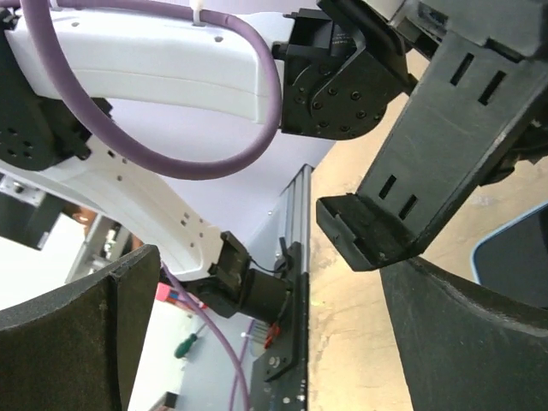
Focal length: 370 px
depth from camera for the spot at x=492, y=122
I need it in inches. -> Roughly 3.3 in
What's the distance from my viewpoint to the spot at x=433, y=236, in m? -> Roughly 0.103 m
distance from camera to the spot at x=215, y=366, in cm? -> Roughly 67.7 cm
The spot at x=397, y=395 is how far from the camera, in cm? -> Roughly 28.2 cm
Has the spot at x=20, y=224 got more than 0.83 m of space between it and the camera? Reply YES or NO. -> YES
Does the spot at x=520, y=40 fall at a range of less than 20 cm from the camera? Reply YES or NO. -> YES
